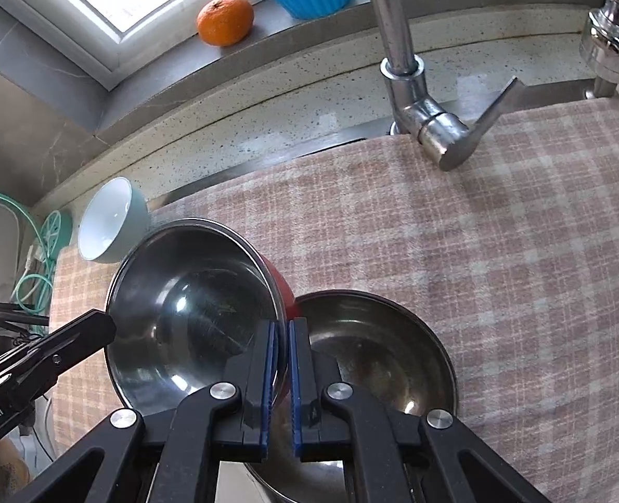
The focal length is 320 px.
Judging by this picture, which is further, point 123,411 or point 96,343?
point 96,343

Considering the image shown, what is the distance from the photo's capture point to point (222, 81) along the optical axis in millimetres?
372

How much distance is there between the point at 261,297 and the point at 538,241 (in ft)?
0.72

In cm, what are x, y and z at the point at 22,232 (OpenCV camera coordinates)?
(-65.4, -4.0, 51.8)

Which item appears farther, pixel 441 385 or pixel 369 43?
pixel 369 43

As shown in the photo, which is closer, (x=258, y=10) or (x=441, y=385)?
(x=441, y=385)

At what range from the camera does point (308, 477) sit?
17.7 centimetres

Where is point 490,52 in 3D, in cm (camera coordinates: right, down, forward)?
(23.6, -24.6, 30.1)

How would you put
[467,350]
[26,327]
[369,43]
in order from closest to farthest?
[467,350], [369,43], [26,327]

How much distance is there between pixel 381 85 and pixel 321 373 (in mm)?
355

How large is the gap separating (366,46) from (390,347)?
33.6cm

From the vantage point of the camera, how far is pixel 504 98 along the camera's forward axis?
181 millimetres

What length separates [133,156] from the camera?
0.46 m

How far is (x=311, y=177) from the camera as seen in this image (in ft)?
0.99

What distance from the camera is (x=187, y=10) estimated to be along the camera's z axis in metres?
0.35

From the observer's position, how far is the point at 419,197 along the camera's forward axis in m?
0.26

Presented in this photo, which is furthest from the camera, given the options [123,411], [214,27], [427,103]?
[214,27]

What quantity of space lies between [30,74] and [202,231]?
0.45m

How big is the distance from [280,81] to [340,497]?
0.43 metres

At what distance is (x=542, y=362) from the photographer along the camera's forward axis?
0.19 m

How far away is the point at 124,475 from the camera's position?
4.7 centimetres

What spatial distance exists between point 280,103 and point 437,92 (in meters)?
0.20

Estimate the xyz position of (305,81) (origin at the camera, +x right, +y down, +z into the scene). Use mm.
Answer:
(-1, -219, 375)
